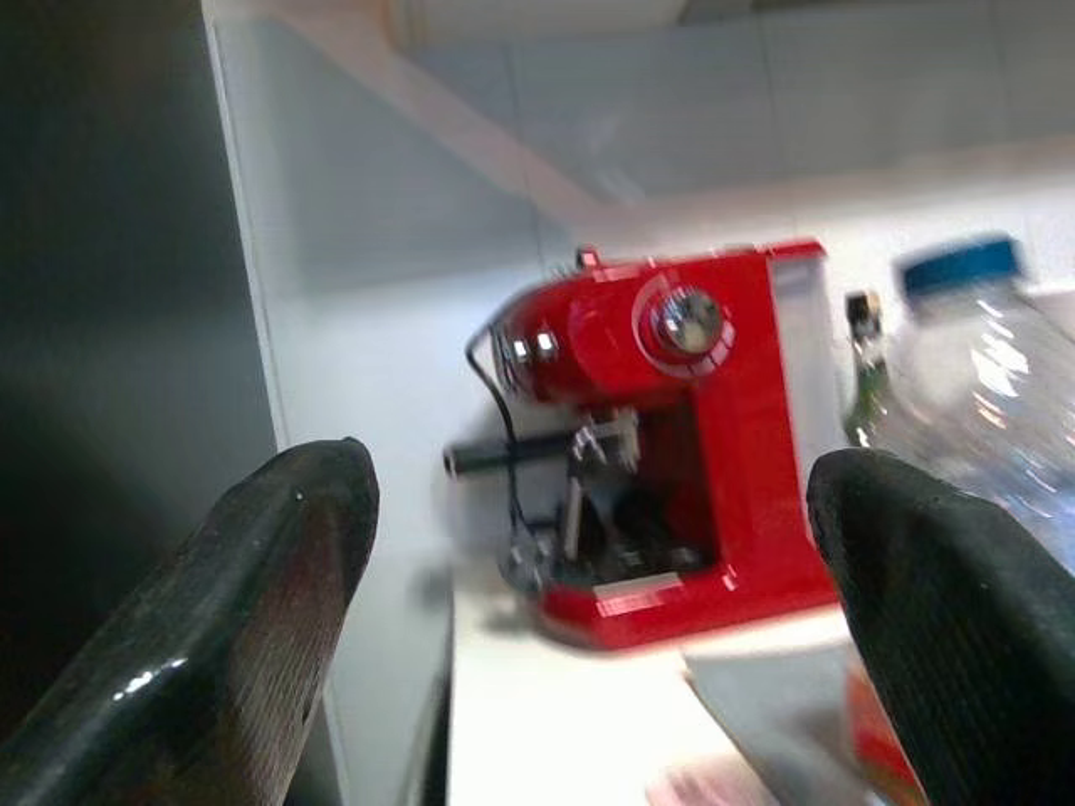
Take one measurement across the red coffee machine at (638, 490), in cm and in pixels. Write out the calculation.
Actual span ~ 26.9 cm
Opposite edges: (629, 262), (645, 641)
Apparent span = sqrt((645 - 629)**2 + (641 - 262)**2) = 379 px
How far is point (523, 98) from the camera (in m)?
0.699
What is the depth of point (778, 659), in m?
0.427
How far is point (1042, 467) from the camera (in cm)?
16.1
